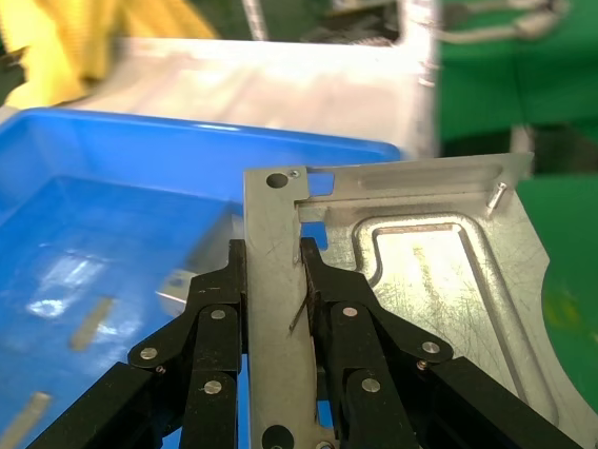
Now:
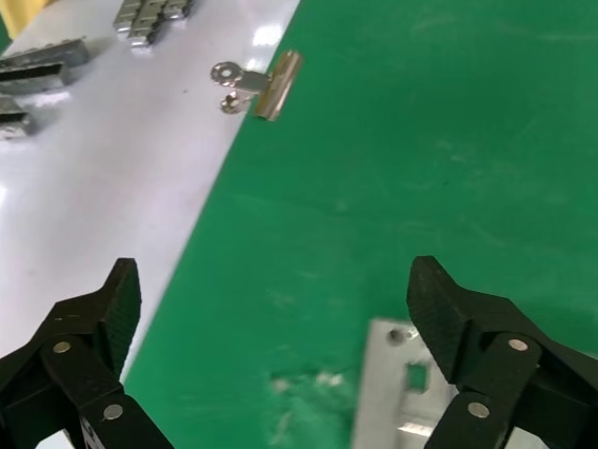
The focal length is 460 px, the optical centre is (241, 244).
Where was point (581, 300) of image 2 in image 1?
out of view
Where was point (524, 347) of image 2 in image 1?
on the gripper
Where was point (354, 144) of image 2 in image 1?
out of view
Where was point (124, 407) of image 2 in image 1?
on the gripper
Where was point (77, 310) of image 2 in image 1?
on the gripper
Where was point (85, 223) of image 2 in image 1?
out of view
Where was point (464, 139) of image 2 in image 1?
out of view
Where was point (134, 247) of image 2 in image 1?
out of view
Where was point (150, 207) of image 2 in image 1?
out of view
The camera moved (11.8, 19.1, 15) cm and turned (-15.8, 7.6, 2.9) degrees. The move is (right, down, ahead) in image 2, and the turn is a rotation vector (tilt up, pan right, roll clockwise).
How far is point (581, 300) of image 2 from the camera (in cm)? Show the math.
In image 1: out of view, so can't triangulate
Depth by eye ~ 21.6 cm
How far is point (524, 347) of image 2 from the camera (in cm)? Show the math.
In image 1: it moves with the camera, so can't triangulate
Depth by eye ~ 10.5 cm
